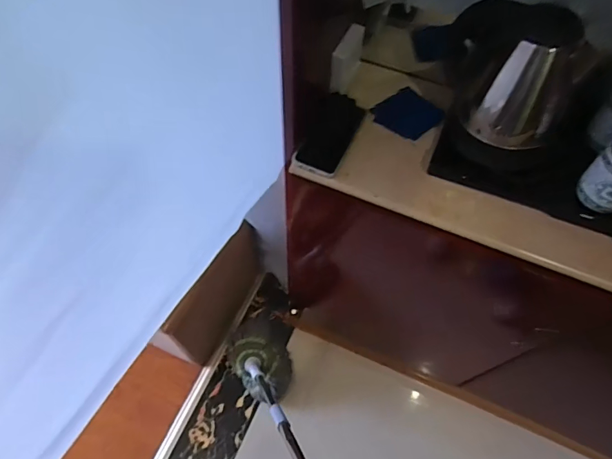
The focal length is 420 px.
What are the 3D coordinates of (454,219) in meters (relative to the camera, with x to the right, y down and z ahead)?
(0.235, -0.016, 0.668)

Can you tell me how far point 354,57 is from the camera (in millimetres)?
743

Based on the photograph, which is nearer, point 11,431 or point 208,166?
point 11,431

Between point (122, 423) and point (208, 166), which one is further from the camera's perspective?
point (122, 423)

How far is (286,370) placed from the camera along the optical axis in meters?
1.40

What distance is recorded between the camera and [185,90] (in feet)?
2.37

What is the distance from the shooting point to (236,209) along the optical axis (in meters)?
0.73

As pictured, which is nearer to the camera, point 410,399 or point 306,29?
point 306,29

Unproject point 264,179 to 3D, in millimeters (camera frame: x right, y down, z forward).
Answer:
(-73, -86, 731)

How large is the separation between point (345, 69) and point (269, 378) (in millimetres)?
990

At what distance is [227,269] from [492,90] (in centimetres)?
105.1

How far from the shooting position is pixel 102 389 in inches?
22.18

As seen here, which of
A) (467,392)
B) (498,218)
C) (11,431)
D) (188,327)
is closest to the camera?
(11,431)

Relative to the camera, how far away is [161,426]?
1.45 m

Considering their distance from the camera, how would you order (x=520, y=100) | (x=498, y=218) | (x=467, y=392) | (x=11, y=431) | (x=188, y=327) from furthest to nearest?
(x=467, y=392) → (x=188, y=327) → (x=498, y=218) → (x=520, y=100) → (x=11, y=431)

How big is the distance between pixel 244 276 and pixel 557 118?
112.0cm

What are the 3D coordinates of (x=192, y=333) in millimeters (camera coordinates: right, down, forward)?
(-367, 336, 1366)

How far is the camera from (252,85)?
744 mm

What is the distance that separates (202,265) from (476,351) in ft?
3.96

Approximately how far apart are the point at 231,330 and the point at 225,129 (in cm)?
93.3

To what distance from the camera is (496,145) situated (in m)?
0.69

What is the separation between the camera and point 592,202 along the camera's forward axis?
2.108 feet

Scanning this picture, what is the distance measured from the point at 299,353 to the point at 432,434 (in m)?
0.51
